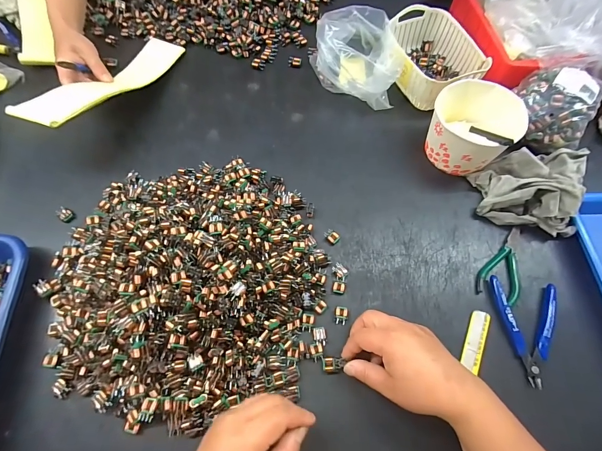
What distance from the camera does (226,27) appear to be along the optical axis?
1.885 ft

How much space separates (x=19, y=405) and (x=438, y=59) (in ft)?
2.43

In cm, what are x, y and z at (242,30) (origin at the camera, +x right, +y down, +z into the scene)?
(-10.4, -35.3, 57.2)

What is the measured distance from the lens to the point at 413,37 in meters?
0.54

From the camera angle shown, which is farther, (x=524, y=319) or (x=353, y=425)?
(x=524, y=319)

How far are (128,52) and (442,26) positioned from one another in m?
0.55

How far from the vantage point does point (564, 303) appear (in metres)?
0.37

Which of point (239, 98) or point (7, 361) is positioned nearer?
point (7, 361)

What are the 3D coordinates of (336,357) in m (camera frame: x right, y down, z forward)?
(0.041, 0.148, 0.349)

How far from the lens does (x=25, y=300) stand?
36.5 cm

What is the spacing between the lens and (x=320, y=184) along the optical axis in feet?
1.52

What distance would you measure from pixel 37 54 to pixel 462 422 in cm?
80.9

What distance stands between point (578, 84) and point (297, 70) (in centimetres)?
42.0

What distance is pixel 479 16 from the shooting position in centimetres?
50.5

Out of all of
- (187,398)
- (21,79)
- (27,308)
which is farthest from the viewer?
(21,79)

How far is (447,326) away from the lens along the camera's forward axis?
0.37 metres

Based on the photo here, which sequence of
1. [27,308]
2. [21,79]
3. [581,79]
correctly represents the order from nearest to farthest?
[27,308] → [581,79] → [21,79]

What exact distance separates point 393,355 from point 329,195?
23.7 cm

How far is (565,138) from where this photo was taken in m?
0.44

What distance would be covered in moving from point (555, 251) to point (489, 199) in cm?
11.2

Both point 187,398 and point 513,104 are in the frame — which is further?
point 513,104

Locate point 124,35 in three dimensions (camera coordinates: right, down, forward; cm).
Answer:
(-32.0, -34.6, 58.5)

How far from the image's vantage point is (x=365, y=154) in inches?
18.92
